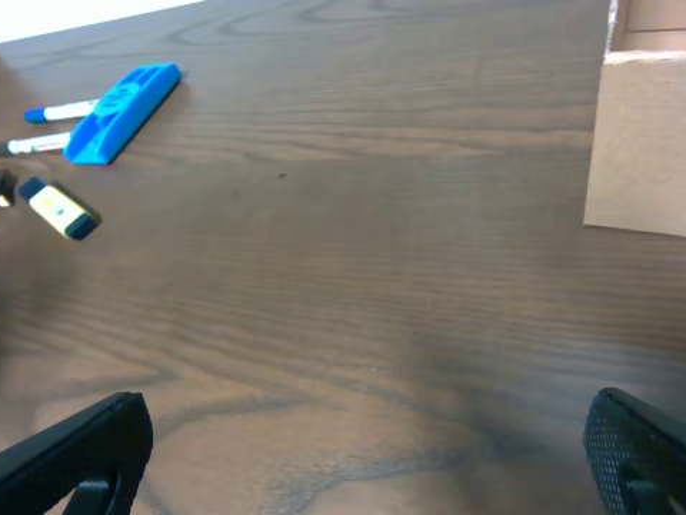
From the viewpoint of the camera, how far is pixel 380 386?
229mm

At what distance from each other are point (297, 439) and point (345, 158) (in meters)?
0.20

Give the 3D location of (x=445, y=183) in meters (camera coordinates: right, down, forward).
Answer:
(0.067, -0.048, 0.299)

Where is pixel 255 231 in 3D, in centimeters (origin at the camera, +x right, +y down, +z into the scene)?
(-6.1, -1.9, 32.7)

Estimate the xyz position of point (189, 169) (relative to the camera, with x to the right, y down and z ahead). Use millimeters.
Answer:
(-131, -75, 401)

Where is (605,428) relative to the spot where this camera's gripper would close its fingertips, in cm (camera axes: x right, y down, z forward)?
(4.5, -0.3, -1.1)

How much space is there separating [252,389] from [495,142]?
21.9 cm

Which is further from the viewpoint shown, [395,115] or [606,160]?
[395,115]

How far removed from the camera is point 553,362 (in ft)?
0.69

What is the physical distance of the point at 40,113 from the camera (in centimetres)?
54.8

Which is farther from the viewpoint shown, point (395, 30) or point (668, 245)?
point (395, 30)

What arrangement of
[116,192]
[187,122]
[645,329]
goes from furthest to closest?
[187,122]
[116,192]
[645,329]

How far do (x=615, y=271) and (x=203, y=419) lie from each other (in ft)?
0.74

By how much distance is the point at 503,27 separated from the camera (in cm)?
38.7

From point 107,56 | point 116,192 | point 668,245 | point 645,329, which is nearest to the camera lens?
point 645,329

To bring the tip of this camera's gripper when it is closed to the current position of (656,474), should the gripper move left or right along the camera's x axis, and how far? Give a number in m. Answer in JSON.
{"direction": "right", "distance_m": 0.045}

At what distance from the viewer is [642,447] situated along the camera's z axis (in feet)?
0.24

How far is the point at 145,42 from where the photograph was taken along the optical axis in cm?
63.2

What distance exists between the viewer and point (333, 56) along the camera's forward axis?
0.45 metres

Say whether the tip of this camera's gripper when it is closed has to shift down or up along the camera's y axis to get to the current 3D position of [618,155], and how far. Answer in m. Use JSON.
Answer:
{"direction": "up", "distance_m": 0.080}

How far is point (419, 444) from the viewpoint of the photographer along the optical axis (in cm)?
20.6

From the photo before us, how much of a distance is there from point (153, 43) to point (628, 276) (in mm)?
628

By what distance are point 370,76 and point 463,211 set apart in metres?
0.19

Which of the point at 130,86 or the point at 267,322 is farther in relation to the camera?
the point at 130,86

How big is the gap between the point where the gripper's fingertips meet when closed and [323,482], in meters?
0.13

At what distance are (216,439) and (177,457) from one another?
0.072 feet

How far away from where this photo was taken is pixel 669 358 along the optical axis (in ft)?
0.64
